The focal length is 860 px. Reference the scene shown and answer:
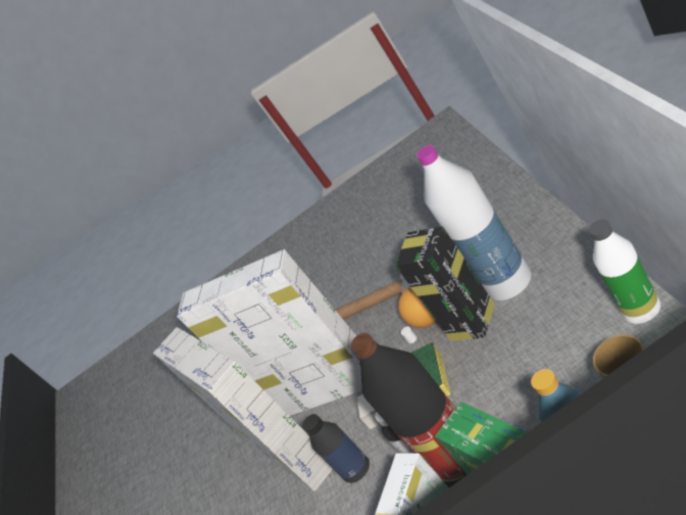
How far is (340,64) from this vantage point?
2.49 m

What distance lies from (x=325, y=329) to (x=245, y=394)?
7.53 inches

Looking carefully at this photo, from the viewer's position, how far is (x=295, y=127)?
2575mm

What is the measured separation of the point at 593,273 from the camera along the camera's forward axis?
141.0 centimetres

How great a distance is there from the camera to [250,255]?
2054 mm

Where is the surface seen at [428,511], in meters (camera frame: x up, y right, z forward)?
(-0.232, 0.078, 0.786)

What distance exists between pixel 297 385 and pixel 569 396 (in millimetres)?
586

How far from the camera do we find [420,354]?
4.761 feet

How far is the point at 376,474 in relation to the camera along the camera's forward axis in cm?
136.8

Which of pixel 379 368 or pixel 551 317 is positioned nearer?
pixel 379 368

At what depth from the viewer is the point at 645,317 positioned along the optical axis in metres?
1.28

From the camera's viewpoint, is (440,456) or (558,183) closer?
(440,456)

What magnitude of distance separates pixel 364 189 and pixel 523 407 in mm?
813

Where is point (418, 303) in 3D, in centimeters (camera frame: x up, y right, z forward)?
(-8.1, 13.0, 149.6)

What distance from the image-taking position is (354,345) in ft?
3.64

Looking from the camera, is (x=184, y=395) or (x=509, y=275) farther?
(x=184, y=395)

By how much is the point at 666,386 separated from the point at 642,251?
3.676 feet
